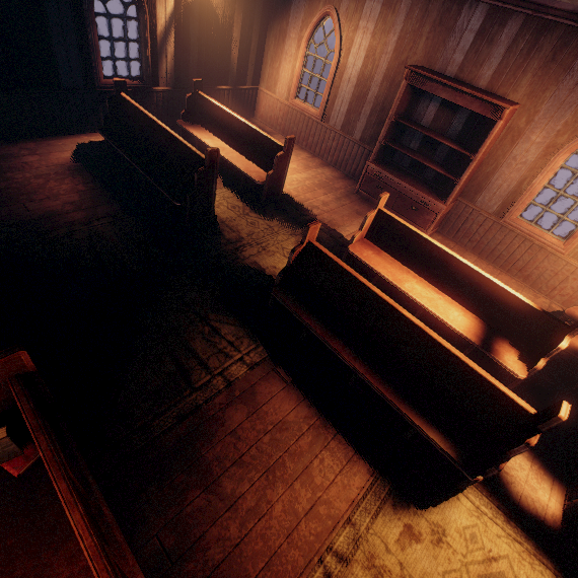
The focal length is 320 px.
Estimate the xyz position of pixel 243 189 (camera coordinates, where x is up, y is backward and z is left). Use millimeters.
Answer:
(2082, -6618, 943)

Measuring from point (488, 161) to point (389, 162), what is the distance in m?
1.98

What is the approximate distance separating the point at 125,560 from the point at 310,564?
4.90 feet

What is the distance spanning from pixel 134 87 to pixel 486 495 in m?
9.12

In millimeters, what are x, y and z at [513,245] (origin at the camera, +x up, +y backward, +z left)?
(862, -6453, -4393)

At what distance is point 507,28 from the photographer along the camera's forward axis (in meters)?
5.25

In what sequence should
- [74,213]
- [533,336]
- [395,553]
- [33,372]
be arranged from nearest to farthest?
1. [33,372]
2. [395,553]
3. [533,336]
4. [74,213]

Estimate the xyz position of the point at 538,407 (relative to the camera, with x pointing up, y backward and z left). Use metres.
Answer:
(-1.58, -4.53, -3.36)

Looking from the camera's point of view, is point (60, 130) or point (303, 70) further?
point (303, 70)

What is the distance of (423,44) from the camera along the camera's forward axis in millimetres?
6099

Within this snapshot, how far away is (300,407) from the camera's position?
3705 millimetres

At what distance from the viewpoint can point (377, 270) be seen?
4.95 metres

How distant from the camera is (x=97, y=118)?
6.74m

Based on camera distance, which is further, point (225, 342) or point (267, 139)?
point (267, 139)

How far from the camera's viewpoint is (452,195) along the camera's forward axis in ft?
20.8

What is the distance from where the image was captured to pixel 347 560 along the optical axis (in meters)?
2.84

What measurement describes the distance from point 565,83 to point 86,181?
8.06m

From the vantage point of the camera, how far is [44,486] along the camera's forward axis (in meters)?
2.28

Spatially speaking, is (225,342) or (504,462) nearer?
(504,462)

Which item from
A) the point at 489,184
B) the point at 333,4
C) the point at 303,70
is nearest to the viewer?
the point at 489,184

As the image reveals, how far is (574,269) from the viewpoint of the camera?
5960mm

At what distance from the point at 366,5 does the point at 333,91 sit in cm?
169

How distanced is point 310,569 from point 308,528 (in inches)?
10.5
